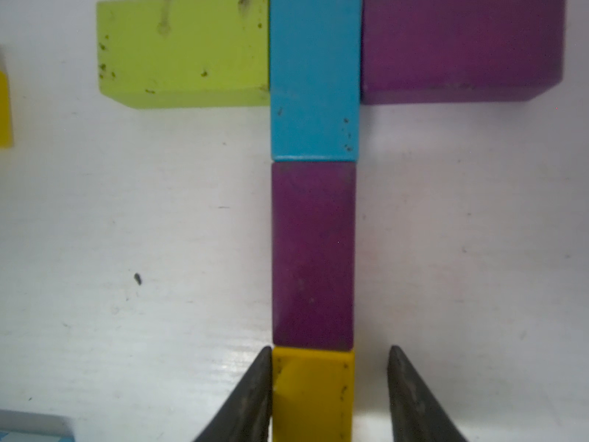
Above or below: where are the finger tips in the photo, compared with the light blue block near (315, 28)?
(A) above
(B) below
(B) below
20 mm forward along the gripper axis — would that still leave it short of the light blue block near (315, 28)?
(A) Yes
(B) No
(A) Yes
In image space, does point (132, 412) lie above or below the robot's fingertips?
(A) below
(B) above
(A) below
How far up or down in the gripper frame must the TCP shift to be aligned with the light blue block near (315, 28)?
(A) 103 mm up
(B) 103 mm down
(A) 103 mm up
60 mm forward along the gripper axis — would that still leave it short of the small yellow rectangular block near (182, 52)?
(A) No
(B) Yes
(A) No
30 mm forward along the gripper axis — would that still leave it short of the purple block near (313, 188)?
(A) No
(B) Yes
(A) No
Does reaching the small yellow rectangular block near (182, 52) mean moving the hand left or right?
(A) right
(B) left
(B) left
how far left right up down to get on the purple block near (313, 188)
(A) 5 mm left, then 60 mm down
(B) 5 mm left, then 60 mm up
(B) 5 mm left, then 60 mm up
